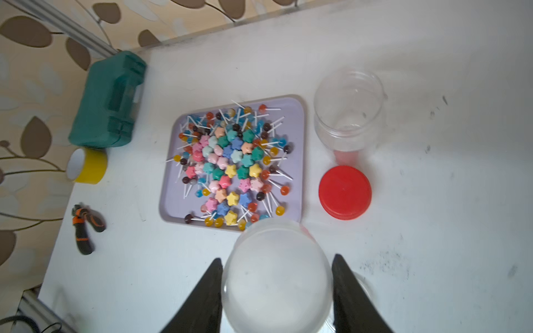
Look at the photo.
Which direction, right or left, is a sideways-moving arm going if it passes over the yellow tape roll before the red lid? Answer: Right
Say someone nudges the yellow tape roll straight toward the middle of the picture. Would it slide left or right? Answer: Right
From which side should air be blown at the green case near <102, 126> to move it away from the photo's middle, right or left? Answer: Right
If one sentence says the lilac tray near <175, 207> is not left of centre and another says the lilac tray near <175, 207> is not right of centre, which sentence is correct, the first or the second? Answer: The second
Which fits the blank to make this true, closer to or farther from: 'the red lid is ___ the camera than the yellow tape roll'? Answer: Closer to
